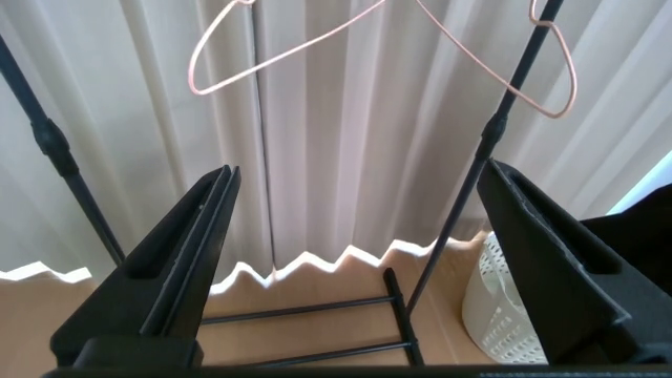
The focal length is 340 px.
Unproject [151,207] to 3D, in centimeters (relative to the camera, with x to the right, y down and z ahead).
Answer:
(-53.2, 5.5, 100.4)

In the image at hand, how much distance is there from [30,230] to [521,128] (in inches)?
60.33

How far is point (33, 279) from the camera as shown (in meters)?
1.234

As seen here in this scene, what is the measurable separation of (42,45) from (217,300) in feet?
2.927

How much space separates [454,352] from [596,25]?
1025 millimetres

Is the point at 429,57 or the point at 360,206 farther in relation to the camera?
the point at 360,206

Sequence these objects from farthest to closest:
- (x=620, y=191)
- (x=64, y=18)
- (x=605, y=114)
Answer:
(x=620, y=191) → (x=605, y=114) → (x=64, y=18)

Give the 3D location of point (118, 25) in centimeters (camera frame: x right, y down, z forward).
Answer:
(-41.6, -31.8, 65.9)

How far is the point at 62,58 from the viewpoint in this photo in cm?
68.0

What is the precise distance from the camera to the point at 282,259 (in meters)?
1.261

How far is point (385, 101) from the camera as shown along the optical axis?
0.896 metres

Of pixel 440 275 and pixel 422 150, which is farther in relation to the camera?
pixel 440 275

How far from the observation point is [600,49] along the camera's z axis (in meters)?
0.867

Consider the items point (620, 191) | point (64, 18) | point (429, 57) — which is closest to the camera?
point (64, 18)

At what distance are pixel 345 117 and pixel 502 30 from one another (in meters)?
0.423

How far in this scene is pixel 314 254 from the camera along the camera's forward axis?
1.331m

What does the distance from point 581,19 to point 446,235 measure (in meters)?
0.606

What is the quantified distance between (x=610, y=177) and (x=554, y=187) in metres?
0.219

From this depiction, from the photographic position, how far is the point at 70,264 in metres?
1.184

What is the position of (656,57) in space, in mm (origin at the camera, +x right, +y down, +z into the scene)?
(874, -353, 906)

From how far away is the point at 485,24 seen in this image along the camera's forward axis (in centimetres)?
79.7

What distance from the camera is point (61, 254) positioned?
114.3 centimetres

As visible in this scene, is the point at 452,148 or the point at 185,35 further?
the point at 452,148
